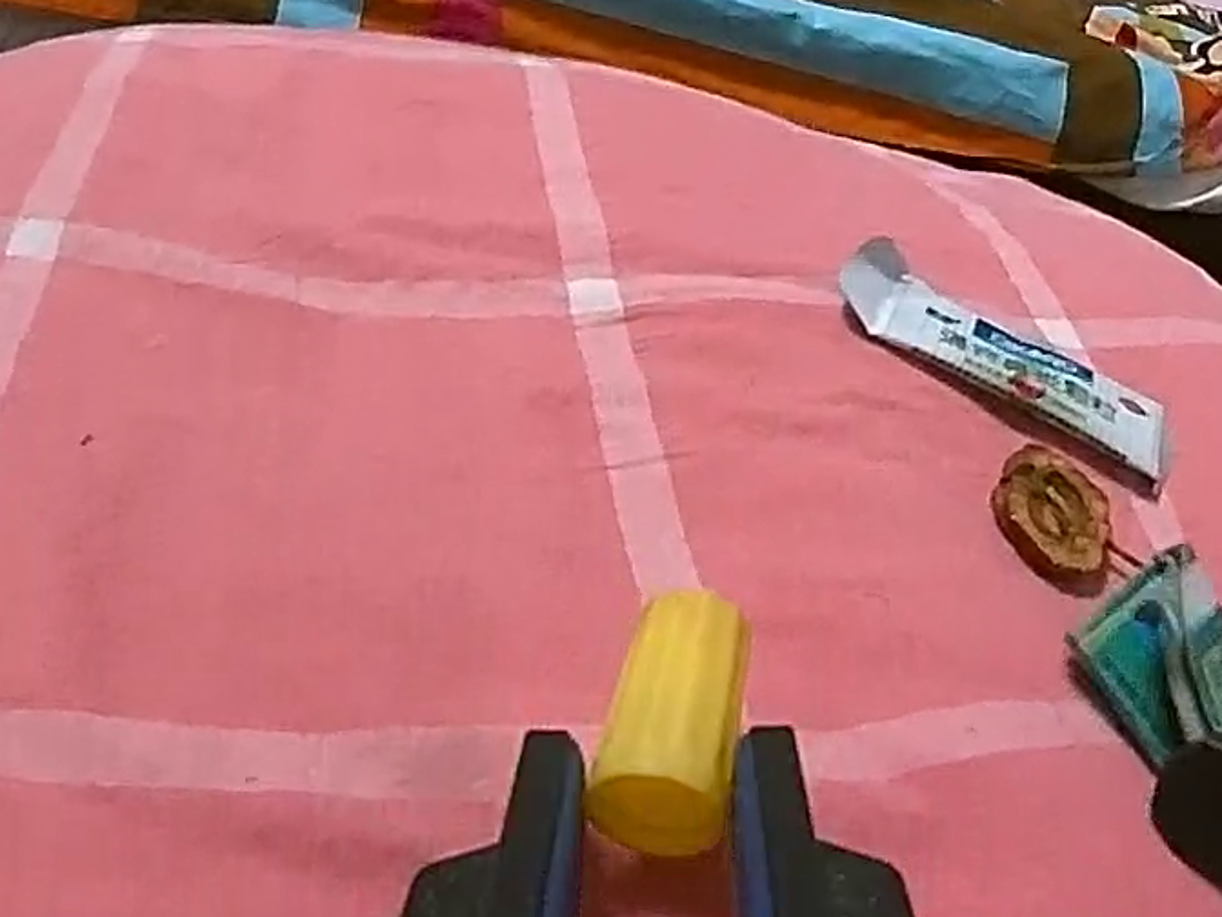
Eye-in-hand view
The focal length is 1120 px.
1. Measure the width of the cylinder from the image.
Maybe 1.5 centimetres.
2. How much distance separates the camera from the cylinder?
It's about 11.5 centimetres away.
